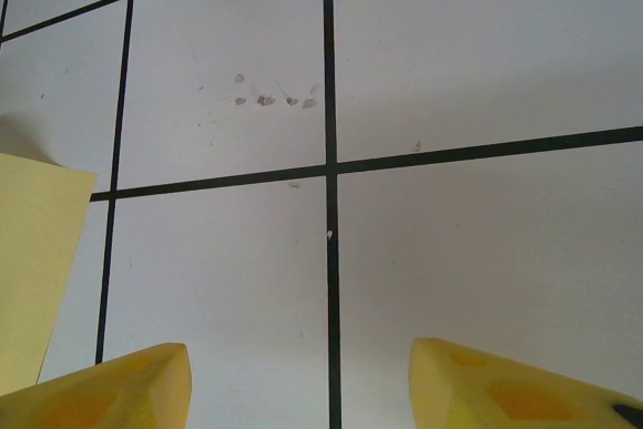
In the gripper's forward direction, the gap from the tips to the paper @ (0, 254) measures 0.106 m.
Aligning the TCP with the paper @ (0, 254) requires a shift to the left.
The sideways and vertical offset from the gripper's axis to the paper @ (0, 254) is 0.140 m left and 0.042 m down.
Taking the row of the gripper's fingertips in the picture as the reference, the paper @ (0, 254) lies above it.
